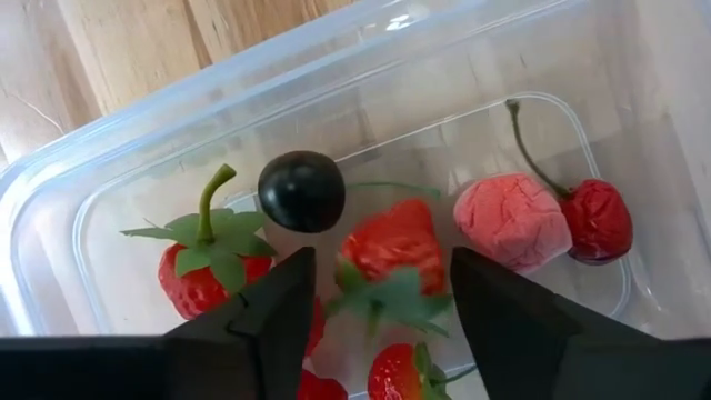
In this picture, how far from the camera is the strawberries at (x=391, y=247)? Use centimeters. 9.9 centimeters or so.
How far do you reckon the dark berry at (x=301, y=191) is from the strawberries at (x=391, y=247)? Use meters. About 0.029 meters apart.
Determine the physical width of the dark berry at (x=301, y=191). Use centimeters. 2.4 centimeters
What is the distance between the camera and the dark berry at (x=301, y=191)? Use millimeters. Approximately 98 millimeters.
